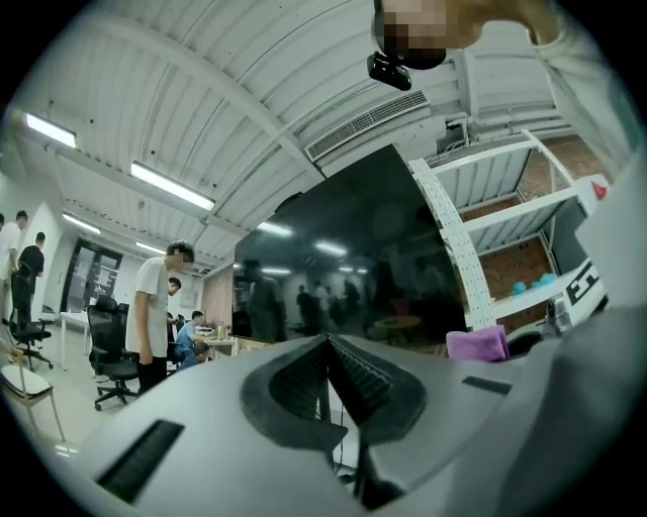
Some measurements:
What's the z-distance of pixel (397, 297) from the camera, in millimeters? Roughly 401 mm.
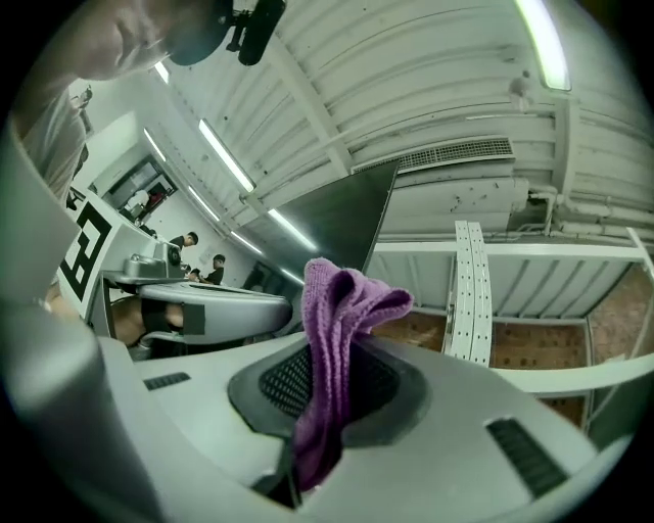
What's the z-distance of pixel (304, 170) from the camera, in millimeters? Roughly 1725 mm.
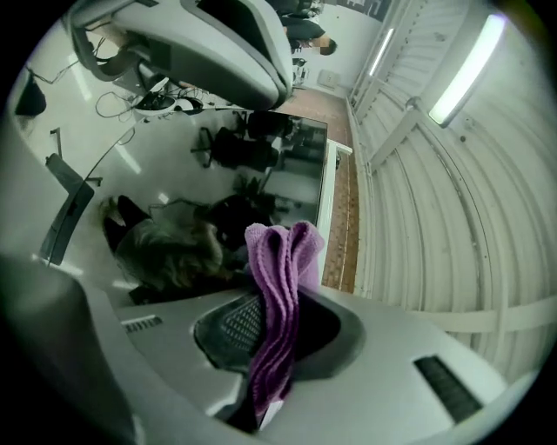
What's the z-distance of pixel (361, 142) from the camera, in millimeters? Roughly 1856 mm.
